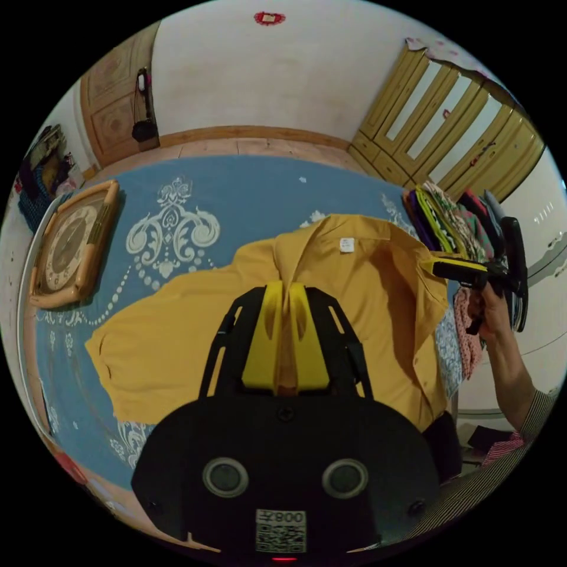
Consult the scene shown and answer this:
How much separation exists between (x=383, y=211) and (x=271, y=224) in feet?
1.64

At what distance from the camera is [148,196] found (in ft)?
1.20

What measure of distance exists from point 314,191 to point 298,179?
2.87 inches

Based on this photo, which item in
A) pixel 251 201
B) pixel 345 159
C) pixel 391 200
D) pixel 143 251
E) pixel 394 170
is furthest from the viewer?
pixel 345 159

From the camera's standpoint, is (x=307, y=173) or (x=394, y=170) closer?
(x=307, y=173)

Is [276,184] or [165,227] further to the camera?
[276,184]

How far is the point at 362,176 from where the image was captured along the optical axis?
63.7cm

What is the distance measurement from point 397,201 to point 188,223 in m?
0.92

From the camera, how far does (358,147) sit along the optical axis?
179.0 centimetres

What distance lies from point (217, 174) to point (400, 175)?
6.957 feet

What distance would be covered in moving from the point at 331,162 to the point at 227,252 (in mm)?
2132

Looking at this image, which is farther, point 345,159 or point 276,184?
point 345,159

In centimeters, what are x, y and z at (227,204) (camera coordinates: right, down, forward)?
(-16.5, -23.8, 41.4)

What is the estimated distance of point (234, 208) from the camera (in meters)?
0.41

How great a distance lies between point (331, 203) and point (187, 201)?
45.5cm

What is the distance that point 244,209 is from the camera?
1.379 ft

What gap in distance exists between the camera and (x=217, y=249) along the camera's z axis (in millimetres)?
370

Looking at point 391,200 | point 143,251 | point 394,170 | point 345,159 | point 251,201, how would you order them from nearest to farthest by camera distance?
point 143,251
point 251,201
point 391,200
point 394,170
point 345,159

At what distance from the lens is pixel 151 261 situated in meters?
0.32

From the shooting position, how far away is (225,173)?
448 mm

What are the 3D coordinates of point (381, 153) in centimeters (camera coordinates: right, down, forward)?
(125.1, -176.7, 151.7)

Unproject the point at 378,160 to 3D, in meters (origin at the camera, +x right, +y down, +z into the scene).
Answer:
(1.233, -1.711, 1.603)

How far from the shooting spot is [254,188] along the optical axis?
45.3cm
